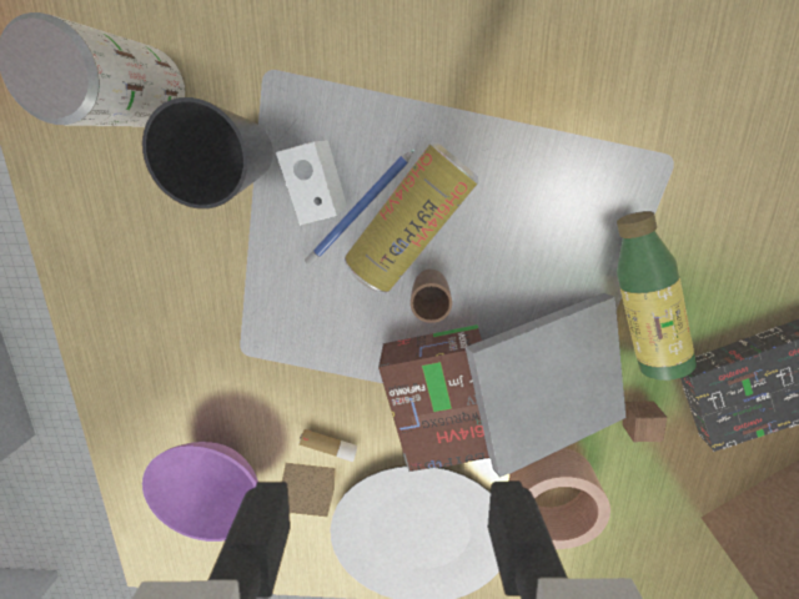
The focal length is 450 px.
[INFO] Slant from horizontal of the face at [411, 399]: 0°
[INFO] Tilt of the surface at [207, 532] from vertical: 25°
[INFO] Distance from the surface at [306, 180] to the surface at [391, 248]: 90 millimeters
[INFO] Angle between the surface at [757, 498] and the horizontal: 90°
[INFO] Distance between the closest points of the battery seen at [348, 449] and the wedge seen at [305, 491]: 28 millimeters
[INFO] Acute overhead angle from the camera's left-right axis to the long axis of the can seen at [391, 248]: 52°
